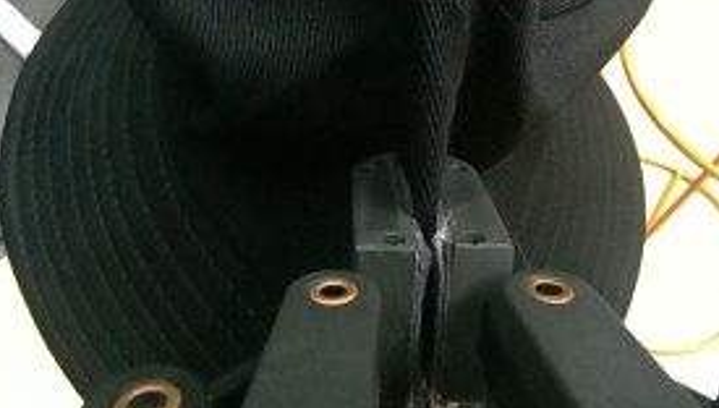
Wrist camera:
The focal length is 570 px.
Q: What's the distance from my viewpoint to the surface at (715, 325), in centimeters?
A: 38.1 cm
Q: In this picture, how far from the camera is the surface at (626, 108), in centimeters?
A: 47.1 cm
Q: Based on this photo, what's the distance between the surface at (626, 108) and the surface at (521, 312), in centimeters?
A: 45.8 cm
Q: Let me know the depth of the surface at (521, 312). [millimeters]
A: 71 mm
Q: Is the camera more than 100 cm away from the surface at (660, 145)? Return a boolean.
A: false
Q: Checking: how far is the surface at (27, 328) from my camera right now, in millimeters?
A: 373 mm
